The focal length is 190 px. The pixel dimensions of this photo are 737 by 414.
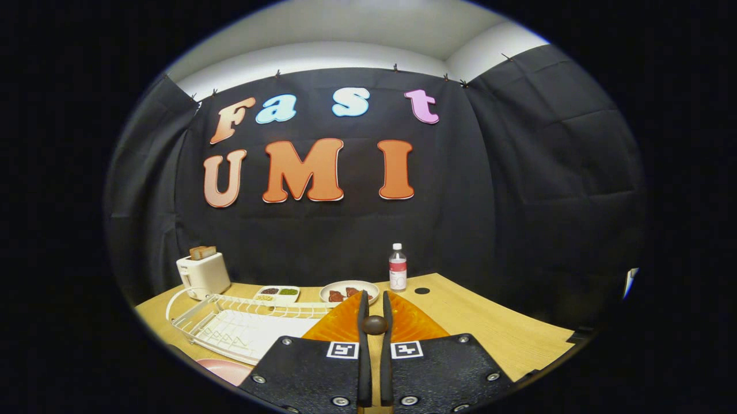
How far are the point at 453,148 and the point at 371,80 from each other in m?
0.637

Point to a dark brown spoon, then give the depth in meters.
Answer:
(374,325), 0.088 meters

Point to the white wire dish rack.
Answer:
(230, 321)

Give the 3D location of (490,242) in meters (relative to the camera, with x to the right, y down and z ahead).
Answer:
(0.625, 0.167, 0.854)

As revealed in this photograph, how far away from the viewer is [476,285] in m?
0.847

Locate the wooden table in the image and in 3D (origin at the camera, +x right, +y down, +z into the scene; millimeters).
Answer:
(489, 328), at (267, 296, 289)

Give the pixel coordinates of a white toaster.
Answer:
[201,275]

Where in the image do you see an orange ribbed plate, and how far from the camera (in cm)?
[339, 328], 8.8 cm

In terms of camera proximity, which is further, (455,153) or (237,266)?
(455,153)

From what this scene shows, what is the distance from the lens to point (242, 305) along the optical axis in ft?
1.375

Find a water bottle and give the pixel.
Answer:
(398,267)

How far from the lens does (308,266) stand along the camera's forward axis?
74.0cm

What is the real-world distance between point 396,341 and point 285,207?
2.515 ft

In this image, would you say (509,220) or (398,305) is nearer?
(398,305)

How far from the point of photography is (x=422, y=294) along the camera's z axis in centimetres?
55.6

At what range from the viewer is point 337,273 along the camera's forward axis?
0.758 m

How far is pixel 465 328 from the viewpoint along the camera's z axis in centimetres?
31.8

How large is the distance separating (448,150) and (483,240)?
568 mm

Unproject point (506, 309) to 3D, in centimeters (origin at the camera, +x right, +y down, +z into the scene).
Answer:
(35.8, 29.1, 34.4)

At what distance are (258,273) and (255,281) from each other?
0.175 feet

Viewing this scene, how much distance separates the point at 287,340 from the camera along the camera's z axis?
64 mm

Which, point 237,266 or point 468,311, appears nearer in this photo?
point 468,311

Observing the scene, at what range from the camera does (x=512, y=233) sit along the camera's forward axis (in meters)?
0.737
